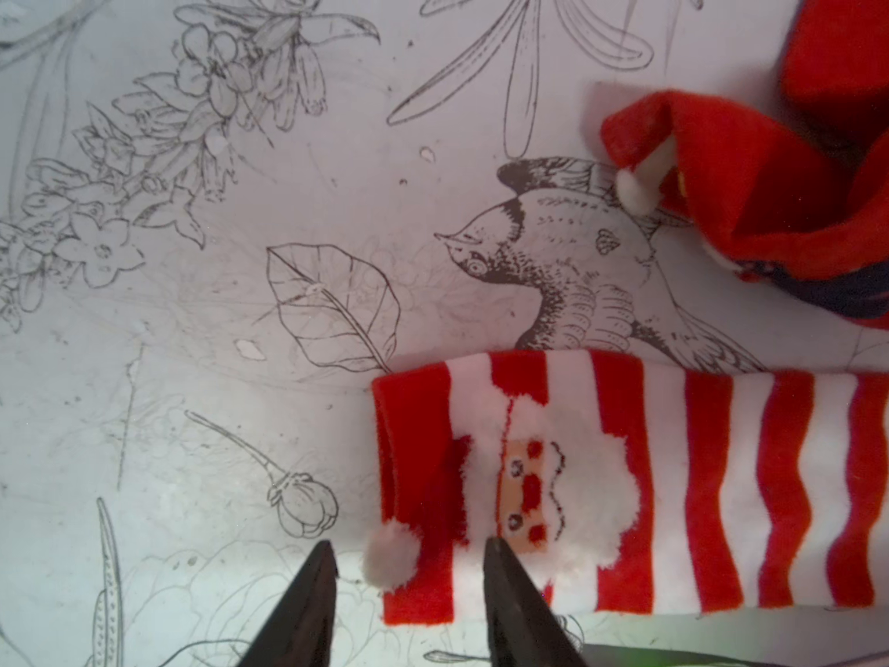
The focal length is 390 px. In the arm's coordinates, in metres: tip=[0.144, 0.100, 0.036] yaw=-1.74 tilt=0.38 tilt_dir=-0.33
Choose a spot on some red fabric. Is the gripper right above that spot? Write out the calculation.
Red fabric: at (797, 189)
Going straight down, the gripper lands at: (409, 524)
Error right in the picture ≈ 0.097 m
Error up in the picture ≈ 0.087 m
Picture right, in the arm's axes = (cos(yaw), sin(yaw)) = (cos(-1.74), sin(-1.74)) = (-0.168, -0.986)
Picture up, in the arm's axes = (-sin(yaw), cos(yaw)) = (0.986, -0.168)
Move = error right × picture right + error up × picture up = 0.097 × (-0.168, -0.986) + 0.087 × (0.986, -0.168) = (0.069, -0.110) m
New position = tip + move = (0.144, 0.100) + (0.069, -0.110) = (0.213, -0.010) m
Distance to move = √(0.069² + (-0.110)²) = 0.130 m
Lined up (within 0.02 m)? 0.130 ≥ 0.02, so no
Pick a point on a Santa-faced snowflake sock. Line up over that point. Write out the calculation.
Santa-faced snowflake sock: at (673, 491)
Going straight down, the gripper lands at: (409, 524)
Error right in the picture ≈ 0.088 m
Error up in the picture ≈ 0.003 m
Picture right, in the arm's axes = (cos(yaw), sin(yaw)) = (cos(-1.74), sin(-1.74)) = (-0.168, -0.986)
Picture up, in the arm's axes = (-sin(yaw), cos(yaw)) = (0.986, -0.168)
Move = error right × picture right + error up × picture up = 0.088 × (-0.168, -0.986) + 0.003 × (0.986, -0.168) = (-0.012, -0.087) m
New position = tip + move = (0.144, 0.100) + (-0.012, -0.087) = (0.132, 0.013) m
Distance to move = √((-0.012)² + (-0.087)²) = 0.088 m
Lined up to begin with (within 0.02 m)? 0.088 ≥ 0.02, so no
